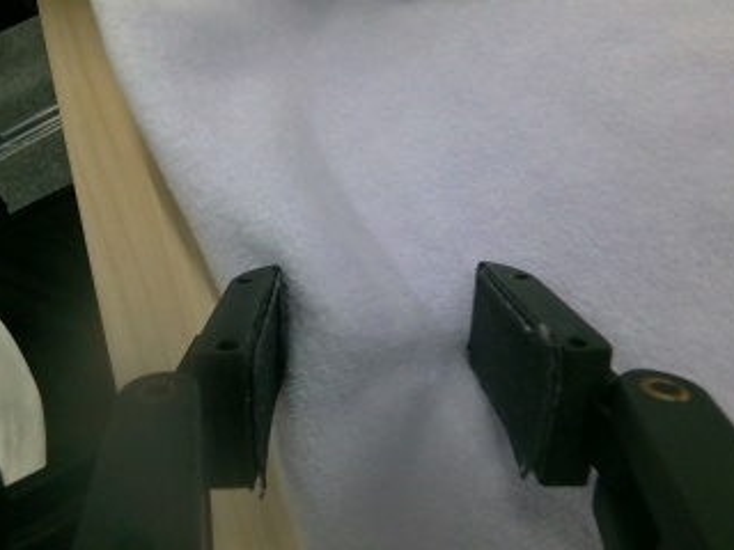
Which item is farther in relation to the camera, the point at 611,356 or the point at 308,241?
the point at 308,241

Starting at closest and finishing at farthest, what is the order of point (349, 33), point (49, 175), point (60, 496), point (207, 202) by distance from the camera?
point (60, 496) → point (207, 202) → point (349, 33) → point (49, 175)

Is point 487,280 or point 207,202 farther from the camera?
point 207,202

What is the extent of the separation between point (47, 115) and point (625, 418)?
5.200 ft

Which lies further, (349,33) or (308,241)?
(349,33)

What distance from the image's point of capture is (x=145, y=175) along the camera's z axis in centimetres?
15.9

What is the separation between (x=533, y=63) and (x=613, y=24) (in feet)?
0.110

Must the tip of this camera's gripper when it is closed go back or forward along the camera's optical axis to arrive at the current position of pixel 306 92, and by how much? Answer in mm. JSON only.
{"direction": "forward", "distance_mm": 39}

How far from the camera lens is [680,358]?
0.098 m

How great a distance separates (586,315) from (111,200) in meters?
0.142

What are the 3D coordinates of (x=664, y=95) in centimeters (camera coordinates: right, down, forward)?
(7.8, -4.7, 13.6)

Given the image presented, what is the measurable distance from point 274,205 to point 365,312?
1.44 inches

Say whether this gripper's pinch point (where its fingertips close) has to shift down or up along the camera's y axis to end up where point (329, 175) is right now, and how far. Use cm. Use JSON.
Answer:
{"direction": "up", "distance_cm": 3.4}

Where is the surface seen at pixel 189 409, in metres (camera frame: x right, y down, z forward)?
(-0.023, 0.017, 0.062)

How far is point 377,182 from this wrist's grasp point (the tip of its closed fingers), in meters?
0.036

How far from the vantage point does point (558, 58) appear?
0.494 ft

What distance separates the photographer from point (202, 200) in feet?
0.392

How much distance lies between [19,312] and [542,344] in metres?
0.255

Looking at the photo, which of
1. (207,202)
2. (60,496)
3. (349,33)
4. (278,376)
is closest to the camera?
(60,496)

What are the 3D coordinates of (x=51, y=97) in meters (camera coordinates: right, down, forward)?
(-0.877, -0.495, 1.318)

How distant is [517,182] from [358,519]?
8.4 centimetres

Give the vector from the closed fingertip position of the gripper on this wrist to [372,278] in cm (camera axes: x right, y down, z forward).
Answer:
(0.0, -0.8, -0.7)

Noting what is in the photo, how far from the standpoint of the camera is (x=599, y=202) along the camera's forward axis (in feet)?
0.384

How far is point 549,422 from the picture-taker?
7.1 cm

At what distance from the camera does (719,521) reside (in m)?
0.049

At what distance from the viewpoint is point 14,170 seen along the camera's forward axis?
49.38 inches

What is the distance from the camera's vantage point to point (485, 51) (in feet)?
0.517
